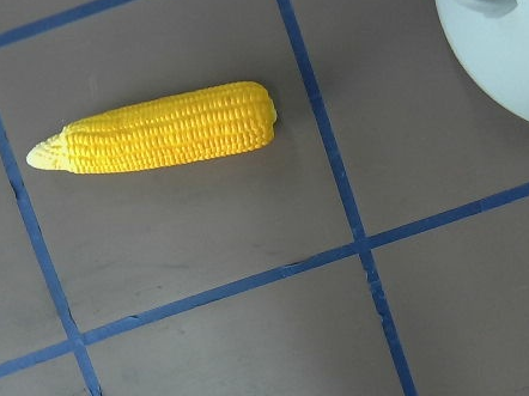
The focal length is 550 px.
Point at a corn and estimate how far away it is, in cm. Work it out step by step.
Location: (220, 120)
Opposite edges: (26, 159), (274, 110)
Size in pixels = √((274 - 26)² + (159 - 110)²) = 253 px
Actual size ≈ 18.5 cm
Distance = focal length × actual size / size in pixels = 550 × 18.5 / 253 = 40.2 cm
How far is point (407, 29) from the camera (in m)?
0.422
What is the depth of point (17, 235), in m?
0.435
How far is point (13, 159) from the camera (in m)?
0.431
